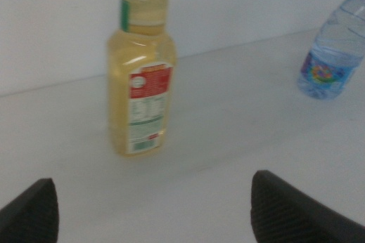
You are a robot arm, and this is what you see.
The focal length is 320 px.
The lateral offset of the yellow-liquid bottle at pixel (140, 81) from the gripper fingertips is 0.010 metres left.
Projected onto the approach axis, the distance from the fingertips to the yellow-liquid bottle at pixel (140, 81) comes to 0.190 metres.
